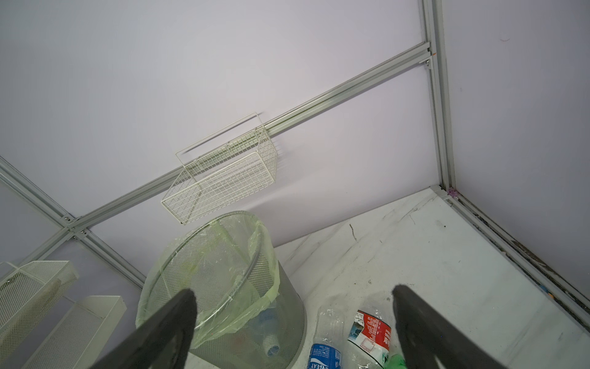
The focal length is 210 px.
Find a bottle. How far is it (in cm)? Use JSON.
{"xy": [369, 336], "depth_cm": 40.6}
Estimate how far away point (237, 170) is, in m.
0.635
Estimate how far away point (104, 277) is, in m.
0.753
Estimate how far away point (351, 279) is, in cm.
55.4
